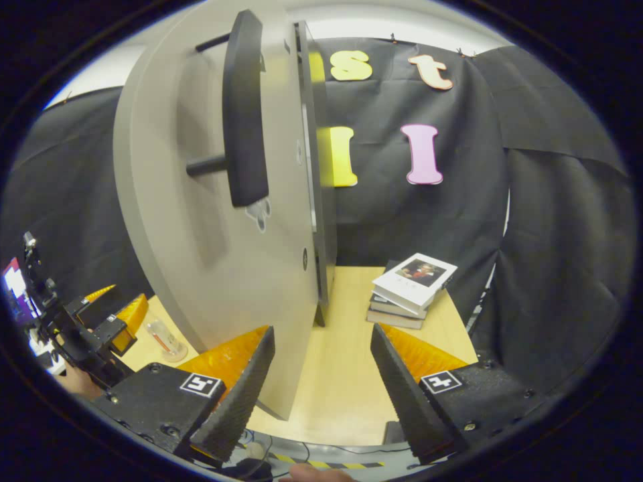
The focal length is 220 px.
the door located at (x=208, y=254) z-depth: 10.4 cm
lens-to-bottle located at (x=164, y=337) distance: 34.7 cm
distance from camera to point (x=428, y=189): 71.3 cm
point (x=349, y=195) depth value: 77.4 cm
camera distance point (x=492, y=248) minus point (x=144, y=207): 66.1 cm
d_depth(point (x=475, y=250), point (x=280, y=310)): 53.2 cm
lens-to-point (x=204, y=228) distance: 10.0 cm
true distance point (x=492, y=248) to the bottle located at (x=164, y=337): 121.0 cm
